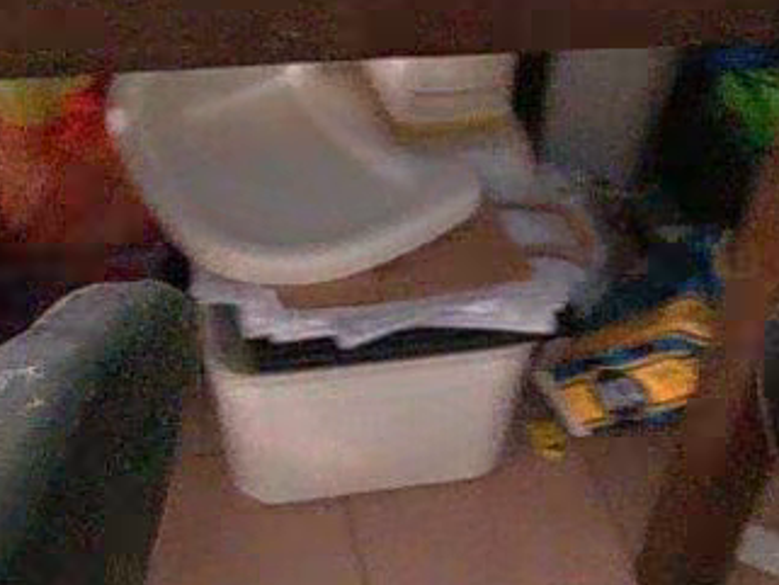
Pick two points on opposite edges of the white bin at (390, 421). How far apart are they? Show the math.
Actual size: about 32.0 cm
Edge pixels: (214, 402), (506, 435)
Apparent size = sqrt((506 - 214)^2 + (435 - 402)^2) = 294 px
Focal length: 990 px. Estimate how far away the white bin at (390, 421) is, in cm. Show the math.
Depth = focal length * actual size / apparent size = 990 * 32.0 / 294 = 107.8 cm
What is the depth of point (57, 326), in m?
0.083
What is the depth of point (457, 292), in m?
0.951
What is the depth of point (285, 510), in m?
1.074
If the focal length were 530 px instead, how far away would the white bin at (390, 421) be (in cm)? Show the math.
Depth = focal length * actual size / apparent size = 530 * 32.0 / 294 = 57.7 cm
